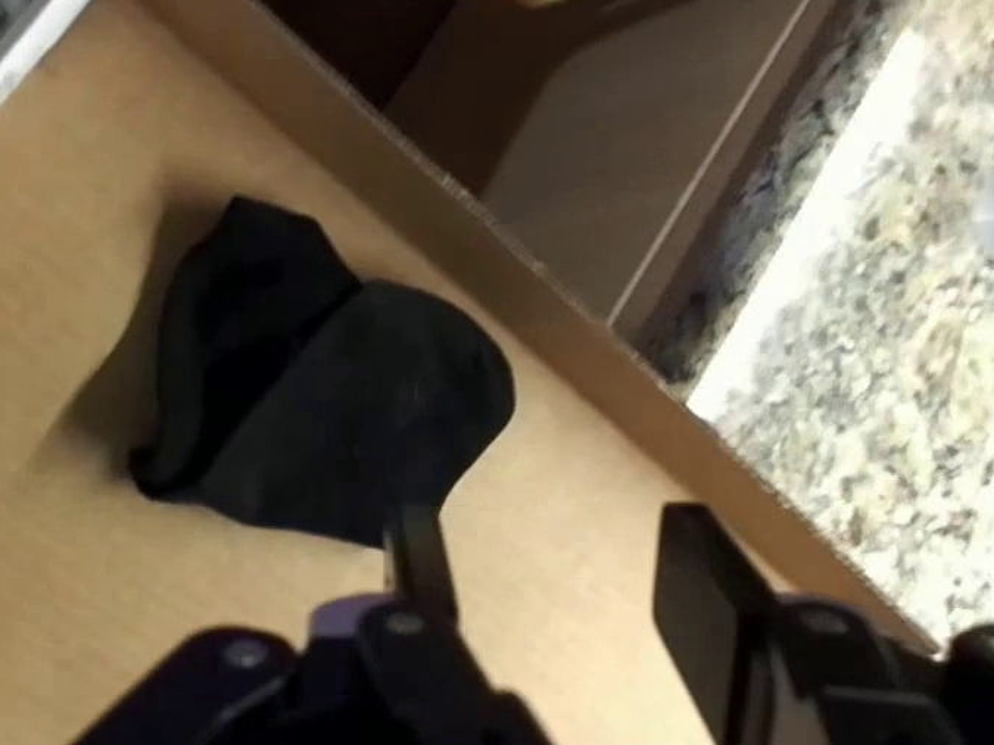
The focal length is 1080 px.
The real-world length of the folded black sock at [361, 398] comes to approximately 0.120 metres.
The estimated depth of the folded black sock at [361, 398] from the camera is 0.340 metres.
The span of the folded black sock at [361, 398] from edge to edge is 0.082 metres.
